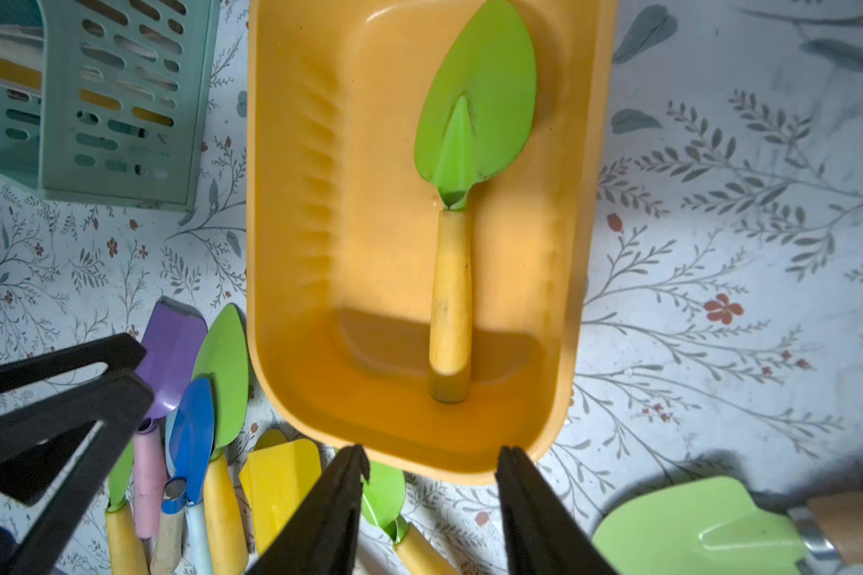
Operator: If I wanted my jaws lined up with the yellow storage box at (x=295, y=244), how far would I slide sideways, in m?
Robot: left by 0.085 meters
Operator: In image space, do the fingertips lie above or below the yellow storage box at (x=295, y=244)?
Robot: below
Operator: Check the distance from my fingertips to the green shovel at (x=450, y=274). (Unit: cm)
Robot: 9.7 centimeters
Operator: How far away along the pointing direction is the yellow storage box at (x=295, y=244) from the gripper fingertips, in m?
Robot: 0.121 meters
